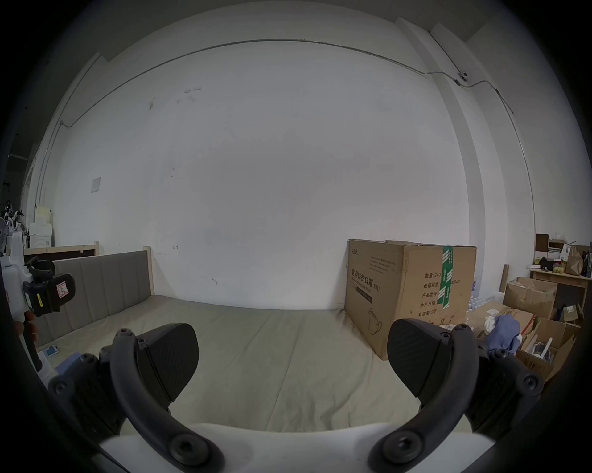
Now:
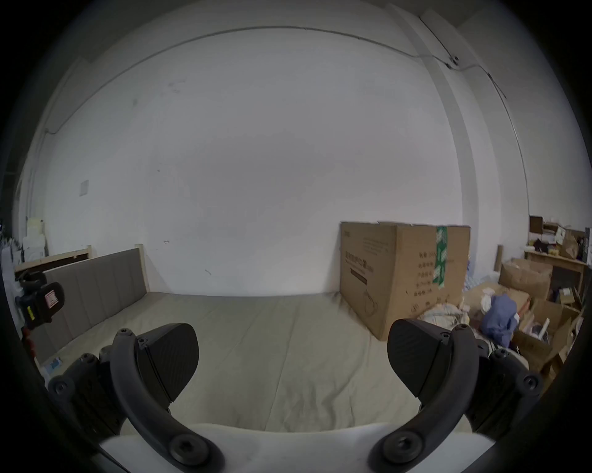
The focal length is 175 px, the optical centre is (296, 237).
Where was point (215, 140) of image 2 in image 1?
[230, 151]
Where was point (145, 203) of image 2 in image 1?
[157, 207]
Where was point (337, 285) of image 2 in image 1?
[342, 302]
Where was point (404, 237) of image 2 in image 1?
[411, 256]
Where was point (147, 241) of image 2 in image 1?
[155, 244]
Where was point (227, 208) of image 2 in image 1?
[238, 219]
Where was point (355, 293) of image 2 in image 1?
[359, 310]
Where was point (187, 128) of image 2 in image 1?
[203, 137]
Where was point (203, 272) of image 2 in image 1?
[209, 280]
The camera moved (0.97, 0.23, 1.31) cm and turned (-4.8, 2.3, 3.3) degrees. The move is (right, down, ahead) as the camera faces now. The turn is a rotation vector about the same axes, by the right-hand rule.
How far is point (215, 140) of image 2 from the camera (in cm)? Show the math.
In image 1: (230, 151)
Lens distortion: too large to triangulate
Depth by eye ≈ 103.8 cm
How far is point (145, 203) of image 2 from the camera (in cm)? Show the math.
In image 1: (157, 207)
Lens distortion: too large to triangulate
Depth by eye ≈ 102.1 cm
